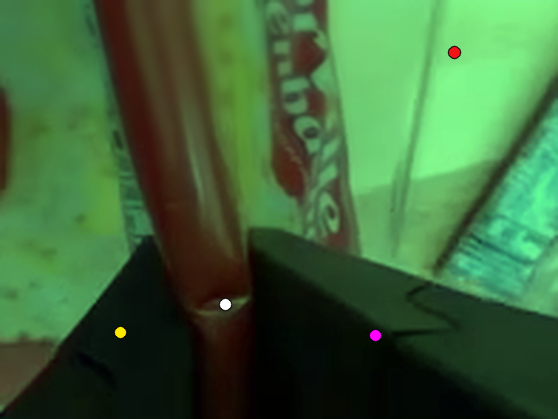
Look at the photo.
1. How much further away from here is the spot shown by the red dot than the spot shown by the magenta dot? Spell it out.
Twenty-seven centimetres
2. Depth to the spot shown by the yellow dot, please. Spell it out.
Eight centimetres
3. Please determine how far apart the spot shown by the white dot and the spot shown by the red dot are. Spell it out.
Twenty-seven centimetres
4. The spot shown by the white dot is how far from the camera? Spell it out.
Nine centimetres
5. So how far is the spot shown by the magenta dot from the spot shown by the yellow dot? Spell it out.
Two centimetres
